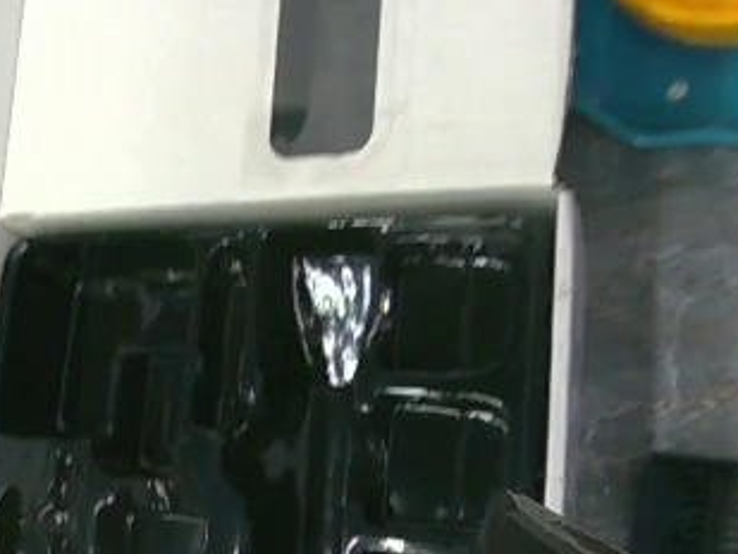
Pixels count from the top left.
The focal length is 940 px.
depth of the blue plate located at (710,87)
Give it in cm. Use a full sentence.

The blue plate located at (710,87) has a depth from the camera of 40.4 centimetres.

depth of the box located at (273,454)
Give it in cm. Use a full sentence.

The box located at (273,454) has a depth from the camera of 37.6 centimetres.

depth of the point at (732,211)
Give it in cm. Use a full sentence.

The point at (732,211) has a depth from the camera of 39.8 centimetres.

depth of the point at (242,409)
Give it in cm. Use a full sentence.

The point at (242,409) has a depth from the camera of 38.6 centimetres.

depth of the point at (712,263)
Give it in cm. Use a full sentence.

The point at (712,263) has a depth from the camera of 39.4 centimetres.

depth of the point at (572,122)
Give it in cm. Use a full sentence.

The point at (572,122) has a depth from the camera of 42.8 centimetres.

